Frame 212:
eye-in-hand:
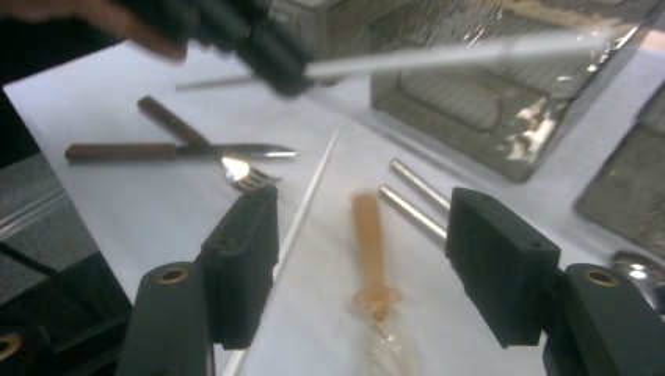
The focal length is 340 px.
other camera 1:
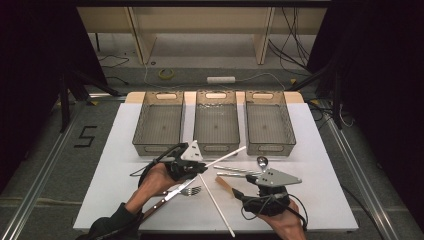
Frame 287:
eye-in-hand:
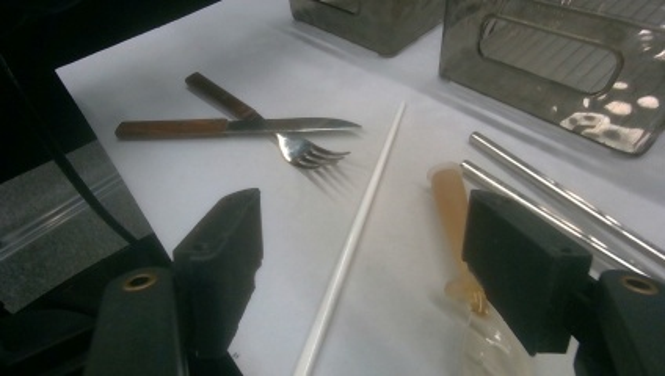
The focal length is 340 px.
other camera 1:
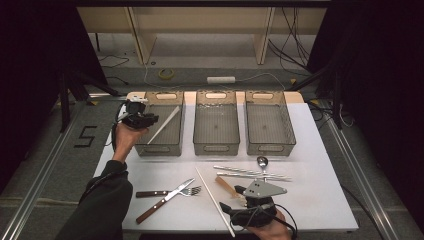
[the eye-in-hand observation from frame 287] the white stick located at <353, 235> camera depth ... 0.200 metres
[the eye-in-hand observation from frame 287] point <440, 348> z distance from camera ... 0.156 metres
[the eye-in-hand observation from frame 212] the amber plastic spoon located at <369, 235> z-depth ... 0.218 metres
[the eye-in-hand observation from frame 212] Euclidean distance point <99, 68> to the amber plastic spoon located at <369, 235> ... 0.387 metres
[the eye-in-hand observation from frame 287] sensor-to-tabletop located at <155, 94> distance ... 0.324 metres
